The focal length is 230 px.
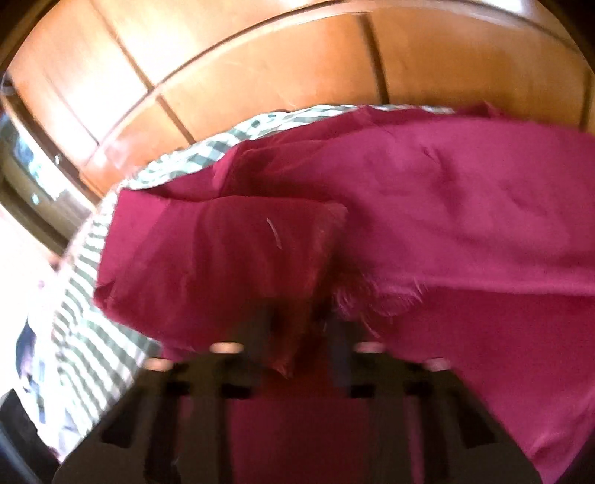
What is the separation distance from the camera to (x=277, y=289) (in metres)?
0.12

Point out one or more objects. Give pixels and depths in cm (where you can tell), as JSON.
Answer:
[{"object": "garment", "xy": [230, 252], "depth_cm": 14.0}, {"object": "checked cover", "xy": [86, 293]}]

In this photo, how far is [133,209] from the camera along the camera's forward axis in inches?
8.12

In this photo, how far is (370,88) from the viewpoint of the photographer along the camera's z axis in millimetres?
253

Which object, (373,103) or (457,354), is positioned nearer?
(457,354)

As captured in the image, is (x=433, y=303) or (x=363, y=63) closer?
(x=433, y=303)

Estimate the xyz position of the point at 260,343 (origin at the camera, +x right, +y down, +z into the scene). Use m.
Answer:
(-0.015, 0.037, 0.085)

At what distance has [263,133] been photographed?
0.892ft

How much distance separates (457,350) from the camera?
8.5 centimetres

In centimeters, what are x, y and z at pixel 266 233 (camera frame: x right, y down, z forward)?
(-1.8, -1.0, 13.5)

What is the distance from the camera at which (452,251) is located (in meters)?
0.11

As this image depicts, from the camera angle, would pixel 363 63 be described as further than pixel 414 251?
Yes

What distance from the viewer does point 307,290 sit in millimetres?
117

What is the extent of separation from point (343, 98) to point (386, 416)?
0.36 meters

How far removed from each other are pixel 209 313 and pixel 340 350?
3.34 inches

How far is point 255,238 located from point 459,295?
4.80 inches

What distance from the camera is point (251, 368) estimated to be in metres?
0.07
